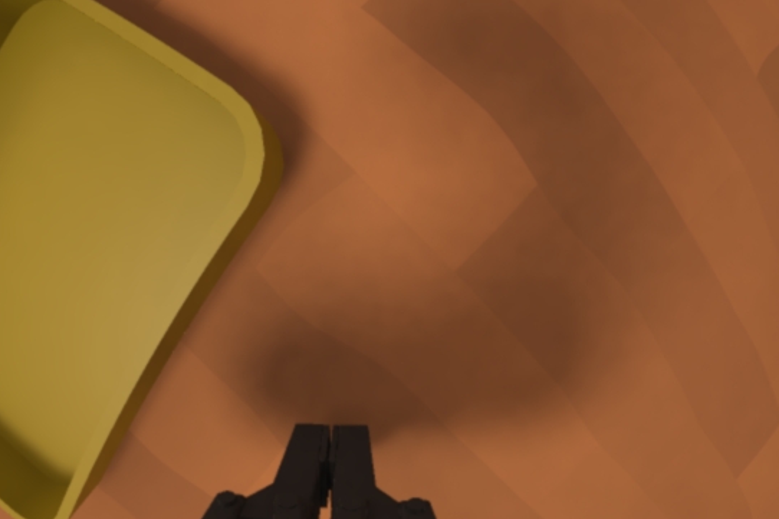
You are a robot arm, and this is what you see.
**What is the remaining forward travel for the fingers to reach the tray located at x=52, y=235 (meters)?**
0.012 m

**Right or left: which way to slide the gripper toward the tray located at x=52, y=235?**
Left

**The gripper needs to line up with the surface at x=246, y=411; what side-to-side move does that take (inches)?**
1.2 in to the left

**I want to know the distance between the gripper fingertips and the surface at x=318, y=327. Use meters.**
0.039 m

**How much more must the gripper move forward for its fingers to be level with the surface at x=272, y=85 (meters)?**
0.020 m

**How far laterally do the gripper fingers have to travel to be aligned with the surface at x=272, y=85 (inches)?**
0.7 in to the left

